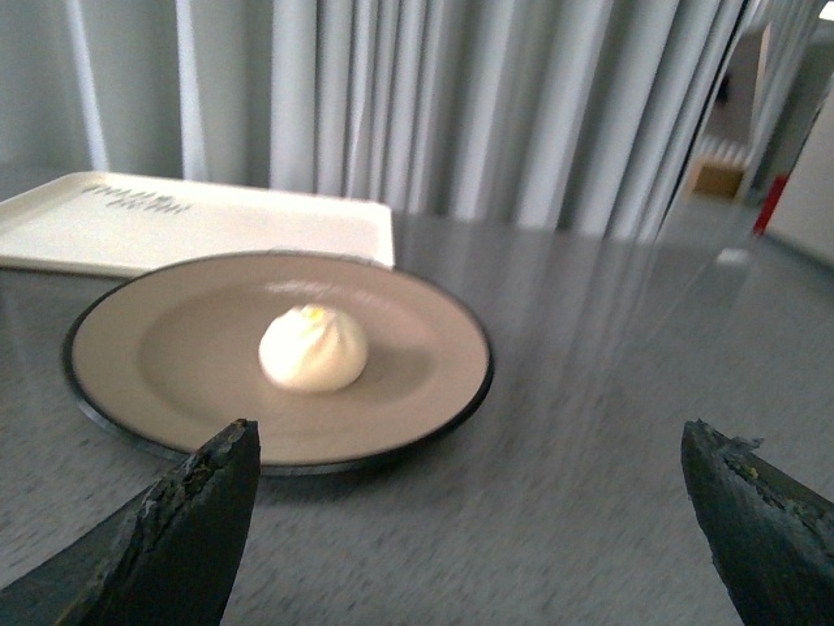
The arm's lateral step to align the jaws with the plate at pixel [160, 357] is 5.8 inches to the left.
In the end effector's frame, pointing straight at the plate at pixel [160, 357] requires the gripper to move down.
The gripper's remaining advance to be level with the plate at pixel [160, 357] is 6.1 inches.
